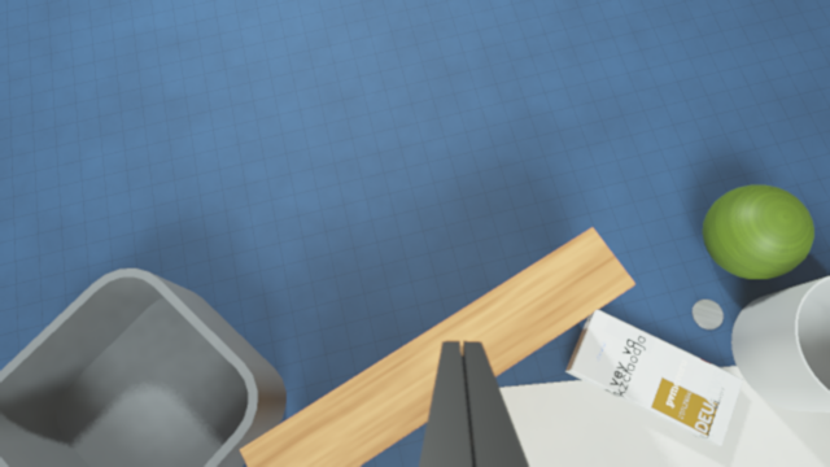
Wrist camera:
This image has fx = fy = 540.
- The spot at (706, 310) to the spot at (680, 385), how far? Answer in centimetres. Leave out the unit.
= 6.4
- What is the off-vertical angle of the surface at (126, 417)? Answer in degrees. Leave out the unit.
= 90
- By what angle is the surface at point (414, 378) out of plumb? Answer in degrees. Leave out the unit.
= 90
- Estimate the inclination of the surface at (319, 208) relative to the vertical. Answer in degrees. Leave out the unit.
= 90
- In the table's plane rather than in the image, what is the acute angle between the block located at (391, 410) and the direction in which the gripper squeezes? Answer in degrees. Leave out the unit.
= 32
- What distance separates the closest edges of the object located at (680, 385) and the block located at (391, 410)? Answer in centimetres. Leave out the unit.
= 0.9
